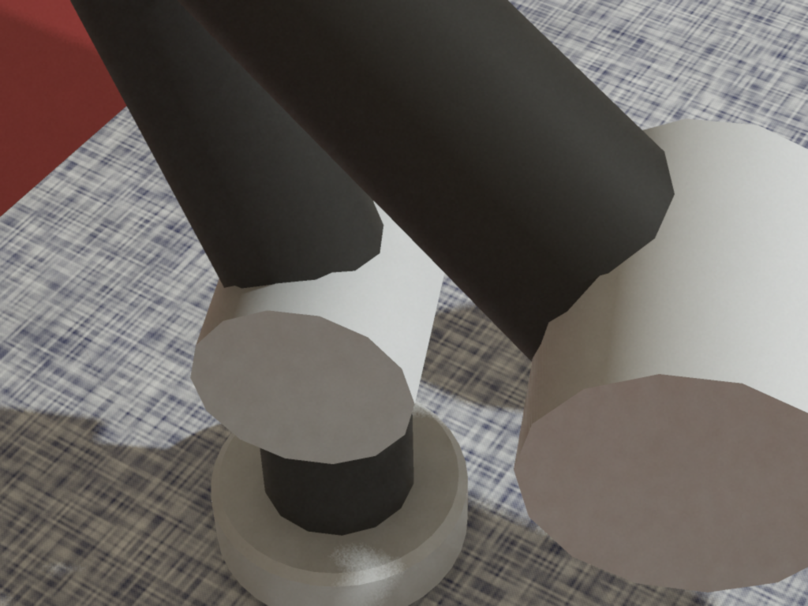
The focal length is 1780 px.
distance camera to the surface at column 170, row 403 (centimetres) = 85.6
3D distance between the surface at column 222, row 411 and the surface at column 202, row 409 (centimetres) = 16.8
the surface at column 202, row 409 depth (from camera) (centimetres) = 85.3
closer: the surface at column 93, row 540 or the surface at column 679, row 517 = surface at column 679, row 517
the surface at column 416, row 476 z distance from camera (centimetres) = 77.8
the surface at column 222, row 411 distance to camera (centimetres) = 68.7
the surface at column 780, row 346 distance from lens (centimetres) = 42.7
